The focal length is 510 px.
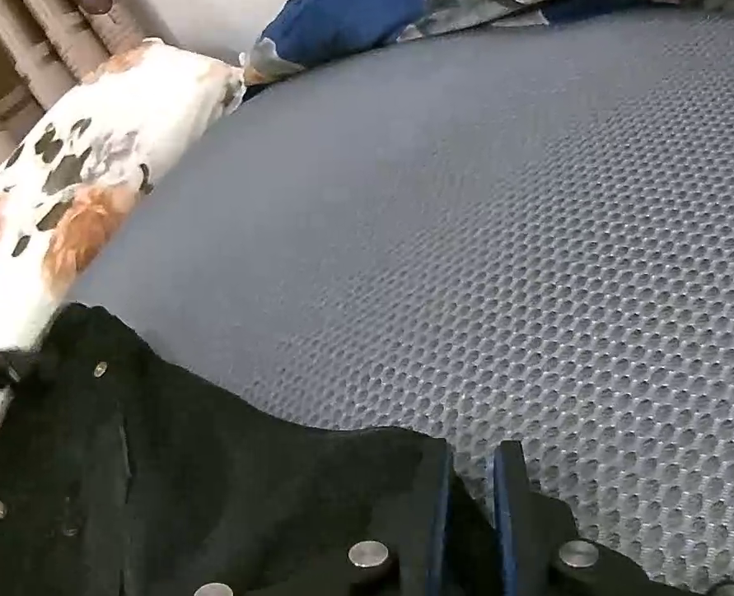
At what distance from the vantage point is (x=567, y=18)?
0.301 m

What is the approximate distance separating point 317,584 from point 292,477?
0.260 feet

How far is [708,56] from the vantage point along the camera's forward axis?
19.6 cm

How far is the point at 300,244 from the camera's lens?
0.279 metres

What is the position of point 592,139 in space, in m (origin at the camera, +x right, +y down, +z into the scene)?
(0.097, -0.072, 0.200)

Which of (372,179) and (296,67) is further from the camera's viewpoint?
(296,67)

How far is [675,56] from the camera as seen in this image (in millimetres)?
210

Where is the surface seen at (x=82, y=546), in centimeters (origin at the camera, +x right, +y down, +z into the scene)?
(-13.3, 10.4, 18.1)

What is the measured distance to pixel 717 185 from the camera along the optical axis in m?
0.146

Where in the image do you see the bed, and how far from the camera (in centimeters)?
(642, 261), 14.6 centimeters

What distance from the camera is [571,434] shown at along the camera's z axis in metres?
0.125

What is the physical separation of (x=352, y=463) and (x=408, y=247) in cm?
10.8

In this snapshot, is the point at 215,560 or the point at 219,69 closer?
the point at 215,560

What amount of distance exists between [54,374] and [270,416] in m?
0.189

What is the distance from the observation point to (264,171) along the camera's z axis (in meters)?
0.398

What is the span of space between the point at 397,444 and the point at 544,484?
1.74 inches

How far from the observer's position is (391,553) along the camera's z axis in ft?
0.256

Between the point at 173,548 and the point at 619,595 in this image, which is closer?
the point at 619,595
